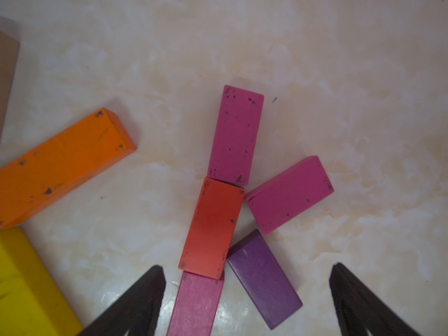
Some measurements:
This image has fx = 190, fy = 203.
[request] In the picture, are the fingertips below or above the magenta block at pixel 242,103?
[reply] below
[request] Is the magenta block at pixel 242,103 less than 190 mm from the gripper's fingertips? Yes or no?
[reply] yes
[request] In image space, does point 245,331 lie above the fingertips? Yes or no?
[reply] no
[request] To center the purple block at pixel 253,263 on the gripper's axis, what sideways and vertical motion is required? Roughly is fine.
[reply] 6 mm to the right, 28 mm down
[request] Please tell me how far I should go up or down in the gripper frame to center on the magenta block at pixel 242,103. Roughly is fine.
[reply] 67 mm up
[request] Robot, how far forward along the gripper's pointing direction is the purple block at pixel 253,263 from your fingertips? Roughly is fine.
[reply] 29 mm
